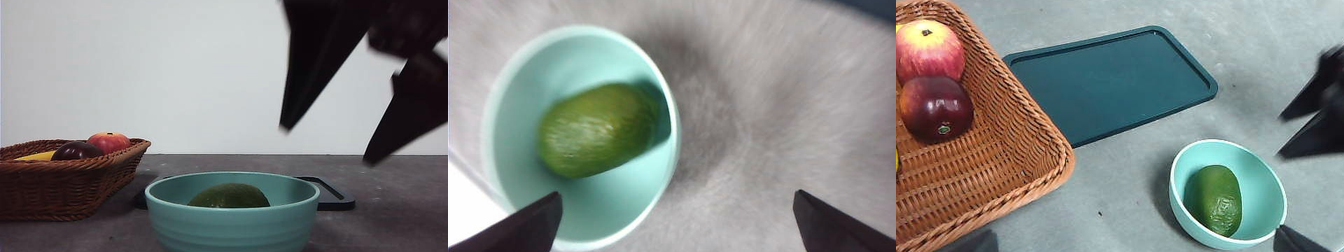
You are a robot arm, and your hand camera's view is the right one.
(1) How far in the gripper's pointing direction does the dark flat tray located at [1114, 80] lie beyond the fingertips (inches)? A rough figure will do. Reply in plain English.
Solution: In the pointing direction, the distance still to close between the jaws and the dark flat tray located at [1114, 80] is 16 inches.
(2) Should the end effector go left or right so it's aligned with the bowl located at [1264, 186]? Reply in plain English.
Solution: Horizontally, the bowl located at [1264, 186] is offset from the gripper to the right.
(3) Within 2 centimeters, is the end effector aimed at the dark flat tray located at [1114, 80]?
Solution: No
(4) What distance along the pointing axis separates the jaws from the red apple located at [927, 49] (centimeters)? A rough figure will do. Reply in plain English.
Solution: In the pointing direction, the distance still to close between the jaws and the red apple located at [927, 49] is 29 centimeters.
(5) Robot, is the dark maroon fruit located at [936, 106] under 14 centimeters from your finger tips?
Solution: No
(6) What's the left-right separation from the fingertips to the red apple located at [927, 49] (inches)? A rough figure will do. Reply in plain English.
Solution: The lateral shift required before the jaws line up with the red apple located at [927, 49] is 8 inches to the left.
